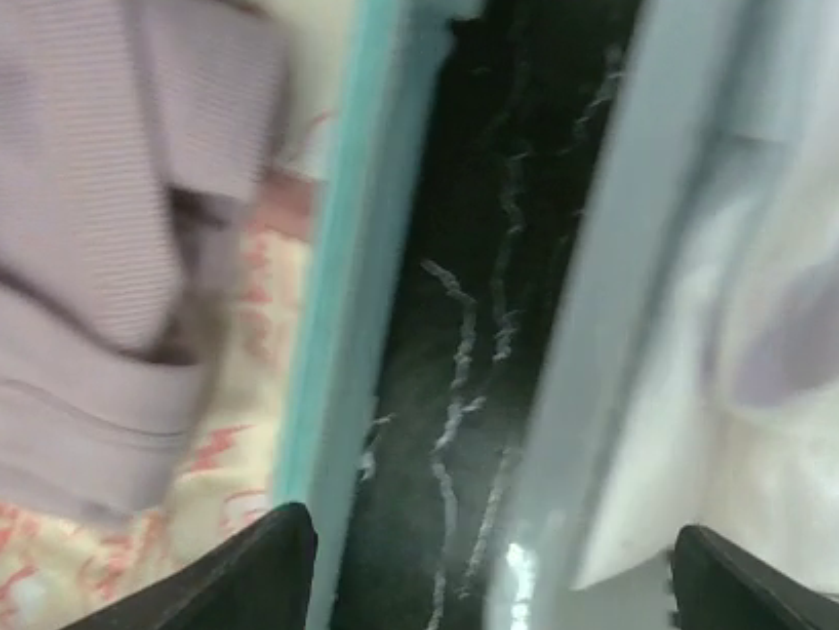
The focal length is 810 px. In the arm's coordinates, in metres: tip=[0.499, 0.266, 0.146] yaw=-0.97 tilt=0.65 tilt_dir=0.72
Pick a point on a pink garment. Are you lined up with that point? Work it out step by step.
Pink garment: pixel (23, 122)
Where the gripper would land if it went straight down: (525, 407)
Error right in the picture ≈ -0.124 m
Error up in the picture ≈ 0.086 m
Picture right, in the arm's axes = (cos(yaw), sin(yaw)) = (cos(-0.97), sin(-0.97)) = (0.565, -0.825)
Picture up, in the arm's axes = (-sin(yaw), cos(yaw)) = (0.825, 0.565)
Move = error right × picture right + error up × picture up = -0.124 × (0.565, -0.825) + 0.086 × (0.825, 0.565) = (0.001, 0.151) m
Goal = tip + move = (0.499, 0.266) + (0.001, 0.151) = (0.500, 0.417) m
Distance to move = √(0.001² + 0.151²) = 0.151 m
Lined up (within 0.02 m)? 0.151 ≥ 0.02, so no
